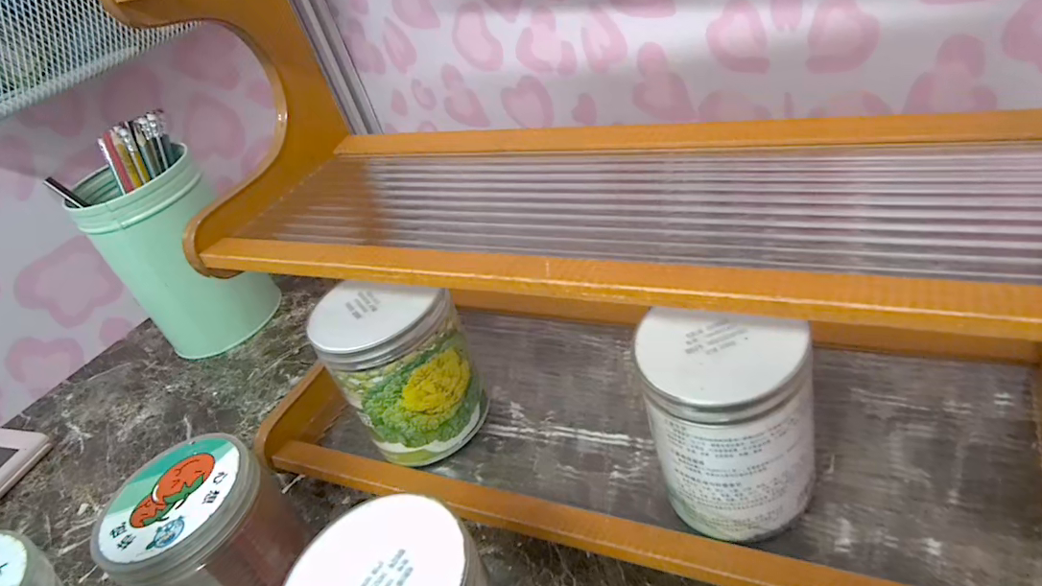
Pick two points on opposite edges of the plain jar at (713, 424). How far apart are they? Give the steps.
Real size ≈ 7.9 cm
Edge pixels: (651, 427), (815, 421)
Size in pixels = sqrt((815 - 651)^2 + (427 - 421)^2) = 164 px
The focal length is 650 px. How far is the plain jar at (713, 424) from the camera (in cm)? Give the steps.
Distance from the camera = focal length * real size / size in pixels = 650 * 7.9 / 164 = 31.3 cm
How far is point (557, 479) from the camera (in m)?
0.418
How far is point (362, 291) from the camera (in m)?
0.406
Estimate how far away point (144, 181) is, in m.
0.575
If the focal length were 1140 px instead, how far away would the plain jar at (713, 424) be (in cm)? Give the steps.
Distance from the camera = focal length * real size / size in pixels = 1140 * 7.9 / 164 = 54.9 cm
